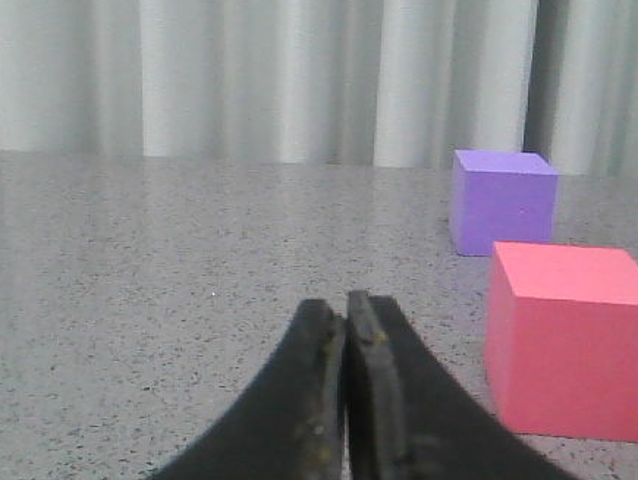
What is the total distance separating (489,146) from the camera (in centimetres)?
71.4

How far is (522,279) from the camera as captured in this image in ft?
0.977

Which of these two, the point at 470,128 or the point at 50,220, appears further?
the point at 470,128

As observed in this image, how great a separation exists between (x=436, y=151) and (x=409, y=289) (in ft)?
1.082

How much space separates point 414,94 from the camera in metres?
0.697

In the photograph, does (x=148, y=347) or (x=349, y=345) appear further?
(x=148, y=347)

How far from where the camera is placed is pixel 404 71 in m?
0.682

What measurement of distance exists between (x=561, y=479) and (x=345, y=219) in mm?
489

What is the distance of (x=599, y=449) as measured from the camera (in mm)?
293

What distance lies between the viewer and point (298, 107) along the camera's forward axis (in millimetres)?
704

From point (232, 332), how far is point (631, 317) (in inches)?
7.63

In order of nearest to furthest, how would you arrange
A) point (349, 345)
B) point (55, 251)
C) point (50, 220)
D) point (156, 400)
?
point (349, 345)
point (156, 400)
point (55, 251)
point (50, 220)

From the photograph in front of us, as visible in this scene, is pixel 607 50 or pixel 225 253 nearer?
pixel 225 253

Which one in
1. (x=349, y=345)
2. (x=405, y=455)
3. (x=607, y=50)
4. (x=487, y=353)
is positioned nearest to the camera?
(x=405, y=455)

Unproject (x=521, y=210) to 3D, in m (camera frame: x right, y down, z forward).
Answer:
(0.135, -0.019, 0.475)

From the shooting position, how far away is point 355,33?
70.8 cm

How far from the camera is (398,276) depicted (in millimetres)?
451

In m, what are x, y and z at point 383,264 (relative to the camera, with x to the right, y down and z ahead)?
(0.042, 0.016, 0.468)

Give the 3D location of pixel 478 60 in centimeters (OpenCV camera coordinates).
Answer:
(15.7, -17.6, 69.3)

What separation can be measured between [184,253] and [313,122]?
28.1 cm

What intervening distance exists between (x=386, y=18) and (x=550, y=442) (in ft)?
1.562

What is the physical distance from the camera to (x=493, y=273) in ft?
1.093

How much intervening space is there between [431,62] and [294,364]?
638mm
